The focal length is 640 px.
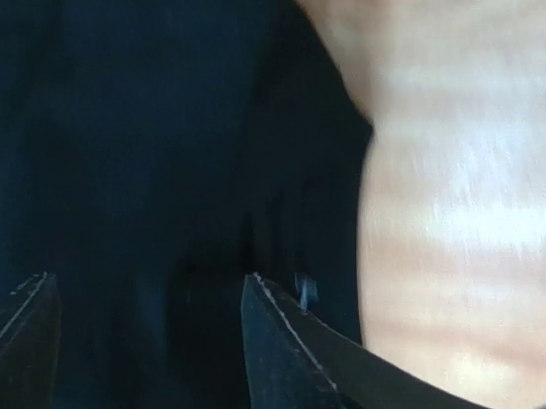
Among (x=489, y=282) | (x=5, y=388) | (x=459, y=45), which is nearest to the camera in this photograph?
(x=5, y=388)

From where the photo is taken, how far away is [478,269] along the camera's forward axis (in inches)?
8.36

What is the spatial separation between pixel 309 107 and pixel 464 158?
48 millimetres

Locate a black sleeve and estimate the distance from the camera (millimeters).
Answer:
(46, 85), 195 millimeters

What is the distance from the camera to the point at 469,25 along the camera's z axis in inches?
7.48

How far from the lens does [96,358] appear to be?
211 millimetres

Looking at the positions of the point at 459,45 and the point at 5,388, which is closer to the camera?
the point at 5,388

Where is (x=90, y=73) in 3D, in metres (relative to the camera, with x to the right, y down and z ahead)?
(-0.057, -0.041, 0.194)

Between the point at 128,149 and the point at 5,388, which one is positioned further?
the point at 128,149

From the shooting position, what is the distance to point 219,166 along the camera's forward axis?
0.647 ft

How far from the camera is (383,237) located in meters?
0.213

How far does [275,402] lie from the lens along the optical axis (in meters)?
0.105

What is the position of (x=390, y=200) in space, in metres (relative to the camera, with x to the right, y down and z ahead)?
(0.035, -0.001, 0.208)

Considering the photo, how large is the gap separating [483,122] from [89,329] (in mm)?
138

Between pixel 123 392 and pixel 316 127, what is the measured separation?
11.1 cm

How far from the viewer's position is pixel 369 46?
195mm

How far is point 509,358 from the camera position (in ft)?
0.722

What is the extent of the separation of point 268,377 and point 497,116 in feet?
0.394
